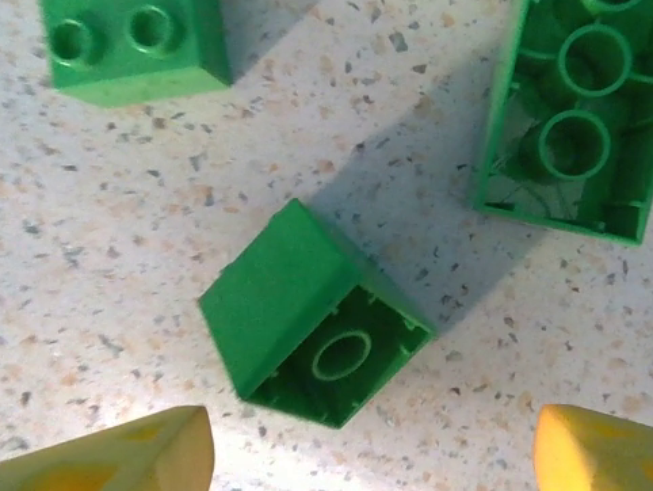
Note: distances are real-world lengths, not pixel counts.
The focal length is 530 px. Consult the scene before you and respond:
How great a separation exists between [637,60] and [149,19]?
9.8 cm

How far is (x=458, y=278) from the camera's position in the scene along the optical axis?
0.395 ft

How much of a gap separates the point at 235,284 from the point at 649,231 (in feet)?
0.30

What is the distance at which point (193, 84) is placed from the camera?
117 mm

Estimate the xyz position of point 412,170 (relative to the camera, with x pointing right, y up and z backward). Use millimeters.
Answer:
(20, 17, -120)

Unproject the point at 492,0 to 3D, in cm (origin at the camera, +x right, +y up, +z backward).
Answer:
(3.7, 5.5, -11.5)

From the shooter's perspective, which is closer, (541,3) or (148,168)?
(541,3)

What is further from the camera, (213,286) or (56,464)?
(213,286)

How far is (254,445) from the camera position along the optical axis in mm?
130

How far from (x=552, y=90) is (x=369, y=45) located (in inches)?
1.65

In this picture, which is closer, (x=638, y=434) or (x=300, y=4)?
(x=638, y=434)

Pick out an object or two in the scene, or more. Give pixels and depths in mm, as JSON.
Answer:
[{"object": "table", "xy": [65, 244], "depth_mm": 132}, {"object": "small green brick", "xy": [316, 339], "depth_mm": 107}]

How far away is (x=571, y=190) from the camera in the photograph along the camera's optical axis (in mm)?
114

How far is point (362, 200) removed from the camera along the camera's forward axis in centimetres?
12.2

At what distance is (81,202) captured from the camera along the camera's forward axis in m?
0.13

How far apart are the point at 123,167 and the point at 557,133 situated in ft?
0.32

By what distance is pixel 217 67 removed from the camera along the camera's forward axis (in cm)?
11.5

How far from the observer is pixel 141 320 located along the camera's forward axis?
0.430ft
